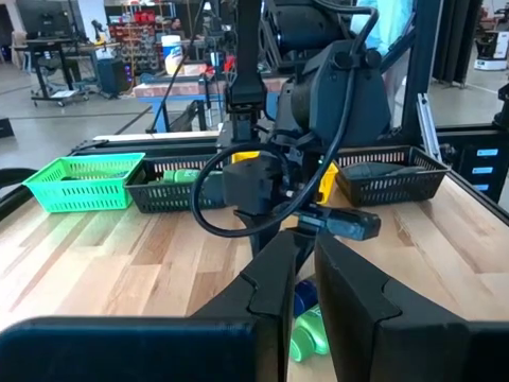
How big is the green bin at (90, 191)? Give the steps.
True size ≈ 14.5 cm
Edges: (27, 186), (126, 181)
Size in pixels = √((126 - 27)² + (186 - 181)²) = 99 px
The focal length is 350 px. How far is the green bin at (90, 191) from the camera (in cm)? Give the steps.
Depth = focal length · true size / size in pixels = 350 · 14.5 / 99 = 51.3 cm
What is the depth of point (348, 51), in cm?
25.2
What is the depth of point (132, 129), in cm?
374.9
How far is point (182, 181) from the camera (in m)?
0.497
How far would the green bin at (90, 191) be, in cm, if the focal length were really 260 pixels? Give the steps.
Depth = focal length · true size / size in pixels = 260 · 14.5 / 99 = 38.1 cm
